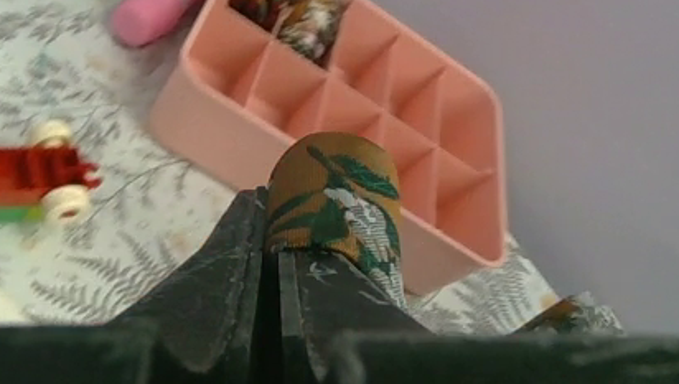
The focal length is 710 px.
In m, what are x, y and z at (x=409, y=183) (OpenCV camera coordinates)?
(0.061, -0.009, 0.647)

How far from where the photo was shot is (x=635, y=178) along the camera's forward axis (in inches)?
28.22

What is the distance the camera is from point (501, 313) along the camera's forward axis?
2.274ft

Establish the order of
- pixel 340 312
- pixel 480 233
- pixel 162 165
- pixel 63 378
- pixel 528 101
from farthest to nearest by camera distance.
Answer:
1. pixel 528 101
2. pixel 480 233
3. pixel 162 165
4. pixel 340 312
5. pixel 63 378

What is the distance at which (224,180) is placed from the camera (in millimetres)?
557

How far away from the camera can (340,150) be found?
13.2cm

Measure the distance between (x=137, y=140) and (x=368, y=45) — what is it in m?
0.266

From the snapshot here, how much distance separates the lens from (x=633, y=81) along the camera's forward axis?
68.7cm

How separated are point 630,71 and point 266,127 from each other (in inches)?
15.07

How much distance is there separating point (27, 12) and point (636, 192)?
58.6cm

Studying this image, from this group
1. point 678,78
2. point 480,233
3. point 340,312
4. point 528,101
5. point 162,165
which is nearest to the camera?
point 340,312

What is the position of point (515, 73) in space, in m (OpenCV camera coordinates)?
(0.181, -0.125, 0.746)

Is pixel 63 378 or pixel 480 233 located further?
pixel 480 233

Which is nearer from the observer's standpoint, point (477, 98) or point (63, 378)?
point (63, 378)

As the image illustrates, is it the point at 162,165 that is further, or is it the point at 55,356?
the point at 162,165

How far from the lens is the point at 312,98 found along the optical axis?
0.600m

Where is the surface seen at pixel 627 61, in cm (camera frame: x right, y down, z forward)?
(27.1, -12.5, 68.4)

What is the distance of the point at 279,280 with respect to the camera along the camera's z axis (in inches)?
4.06

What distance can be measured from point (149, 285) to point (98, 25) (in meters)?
0.232

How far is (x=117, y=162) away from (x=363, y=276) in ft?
1.453

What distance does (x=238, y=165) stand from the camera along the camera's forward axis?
53.8cm

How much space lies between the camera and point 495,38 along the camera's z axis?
74.5cm

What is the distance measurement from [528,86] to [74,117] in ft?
1.506
